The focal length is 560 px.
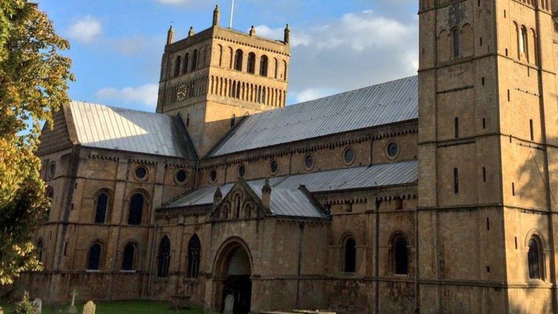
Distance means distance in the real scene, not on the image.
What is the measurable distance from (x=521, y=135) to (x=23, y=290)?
38.7m

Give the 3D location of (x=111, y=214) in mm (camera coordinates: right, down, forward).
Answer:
(-13954, 4771, 46562)

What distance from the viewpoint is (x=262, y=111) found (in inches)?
2146

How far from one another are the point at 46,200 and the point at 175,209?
2711 centimetres

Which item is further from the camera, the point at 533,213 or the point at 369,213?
the point at 369,213

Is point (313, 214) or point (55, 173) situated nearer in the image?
point (313, 214)

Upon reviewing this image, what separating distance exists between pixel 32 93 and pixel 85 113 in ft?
113

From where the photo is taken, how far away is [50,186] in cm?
4691

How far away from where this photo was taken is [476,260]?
25703 millimetres

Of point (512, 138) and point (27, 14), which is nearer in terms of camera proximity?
point (27, 14)

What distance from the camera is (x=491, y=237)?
25344mm

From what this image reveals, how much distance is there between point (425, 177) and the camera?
28.6 m

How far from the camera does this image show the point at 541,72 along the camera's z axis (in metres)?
29.2

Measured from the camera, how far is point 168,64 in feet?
199

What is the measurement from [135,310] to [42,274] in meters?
11.2

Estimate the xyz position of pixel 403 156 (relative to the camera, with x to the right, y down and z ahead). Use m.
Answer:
(7.69, -0.04, 34.34)

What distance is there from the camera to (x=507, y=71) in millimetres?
27469

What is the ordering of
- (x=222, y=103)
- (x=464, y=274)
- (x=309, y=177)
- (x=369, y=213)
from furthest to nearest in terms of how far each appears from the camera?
1. (x=222, y=103)
2. (x=309, y=177)
3. (x=369, y=213)
4. (x=464, y=274)

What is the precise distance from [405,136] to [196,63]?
28609 mm

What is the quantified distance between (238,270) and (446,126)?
1574 centimetres

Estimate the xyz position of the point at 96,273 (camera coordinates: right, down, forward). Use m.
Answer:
(-14.67, 9.37, 44.81)

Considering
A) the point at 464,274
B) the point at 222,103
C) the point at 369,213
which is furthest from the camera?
the point at 222,103

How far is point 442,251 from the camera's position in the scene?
27031 millimetres
